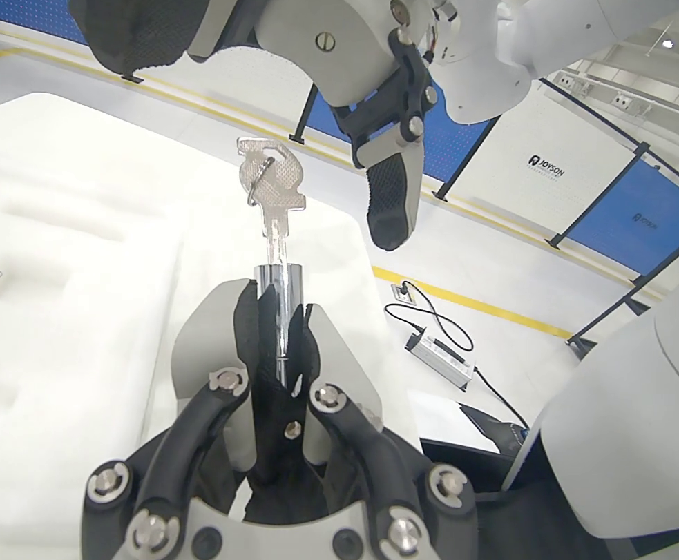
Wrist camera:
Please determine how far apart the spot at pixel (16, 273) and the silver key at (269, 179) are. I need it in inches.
8.8
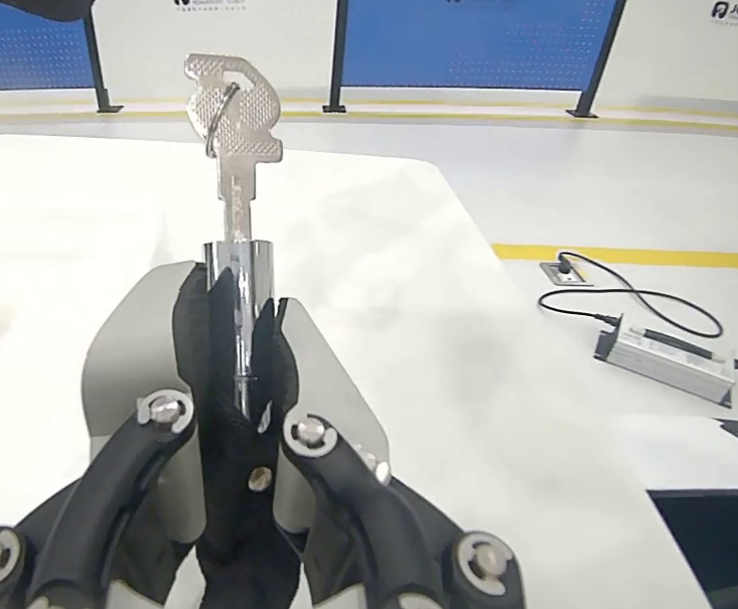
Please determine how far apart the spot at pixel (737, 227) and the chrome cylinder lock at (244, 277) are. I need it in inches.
96.1
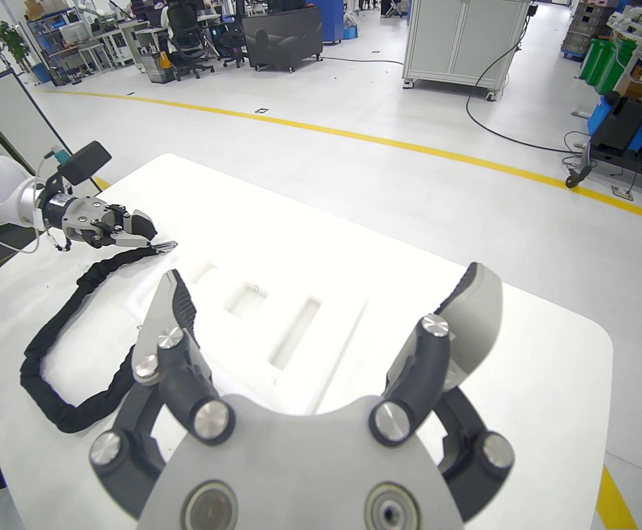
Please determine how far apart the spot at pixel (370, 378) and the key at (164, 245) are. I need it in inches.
16.3
